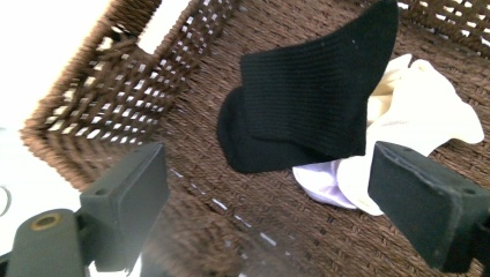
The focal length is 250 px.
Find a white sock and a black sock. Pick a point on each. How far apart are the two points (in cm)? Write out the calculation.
White sock: at (428, 118), depth ≈ 17.5 cm
Black sock: at (310, 82), depth ≈ 17.5 cm
Gap across the image ≈ 8.7 cm
Depth gap = 17.5 - 17.5 = 0.0 cm
Distance = sqrt(gap across the image^2 + depth gap^2) = sqrt(8.7^2 + 0.0^2) = 8.7 cm
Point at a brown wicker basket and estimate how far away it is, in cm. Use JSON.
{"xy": [242, 224], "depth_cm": 22.8}
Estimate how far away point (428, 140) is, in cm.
19.5
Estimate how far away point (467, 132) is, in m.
0.184
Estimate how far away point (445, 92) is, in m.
0.177
